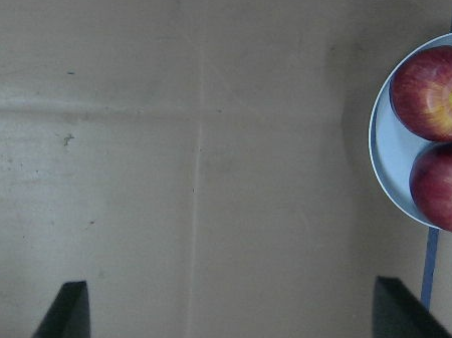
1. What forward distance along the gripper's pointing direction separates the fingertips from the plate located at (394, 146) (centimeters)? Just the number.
27.2
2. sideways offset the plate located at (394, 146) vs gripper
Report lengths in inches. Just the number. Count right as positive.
6.7
